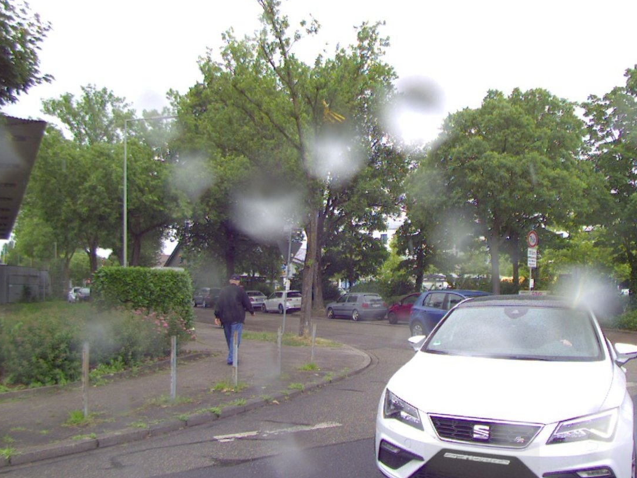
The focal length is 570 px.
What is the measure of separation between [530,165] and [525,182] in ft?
1.84

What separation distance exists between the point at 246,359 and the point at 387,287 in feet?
90.0

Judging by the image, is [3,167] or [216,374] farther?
[3,167]

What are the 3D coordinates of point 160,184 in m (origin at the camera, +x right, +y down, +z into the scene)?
(-8.02, -2.59, 29.56)

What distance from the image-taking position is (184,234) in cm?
4542

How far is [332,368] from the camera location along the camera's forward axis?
10268 mm

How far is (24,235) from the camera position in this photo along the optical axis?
5900cm

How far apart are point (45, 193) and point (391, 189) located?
1852cm

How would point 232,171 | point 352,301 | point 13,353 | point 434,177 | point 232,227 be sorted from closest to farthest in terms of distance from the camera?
point 13,353 → point 232,171 → point 434,177 → point 352,301 → point 232,227

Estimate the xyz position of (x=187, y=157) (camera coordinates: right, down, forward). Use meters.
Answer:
(-7.61, -4.48, 33.88)

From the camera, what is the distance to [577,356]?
432 cm

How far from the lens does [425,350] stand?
4.91 meters

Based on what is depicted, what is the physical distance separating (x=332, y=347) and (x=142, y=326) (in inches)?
198

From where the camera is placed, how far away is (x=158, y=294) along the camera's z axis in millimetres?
15010

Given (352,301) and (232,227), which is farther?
(232,227)

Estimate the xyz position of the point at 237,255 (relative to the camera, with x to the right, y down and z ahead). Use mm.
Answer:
(-6781, 1365, 48482)

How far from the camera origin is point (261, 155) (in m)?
17.8

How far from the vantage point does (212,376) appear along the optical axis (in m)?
8.56

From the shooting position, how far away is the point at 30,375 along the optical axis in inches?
318

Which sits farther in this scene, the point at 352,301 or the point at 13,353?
the point at 352,301

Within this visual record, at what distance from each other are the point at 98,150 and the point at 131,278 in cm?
1606

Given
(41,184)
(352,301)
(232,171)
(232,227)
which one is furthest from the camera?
(232,227)

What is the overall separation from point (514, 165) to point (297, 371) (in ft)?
39.3
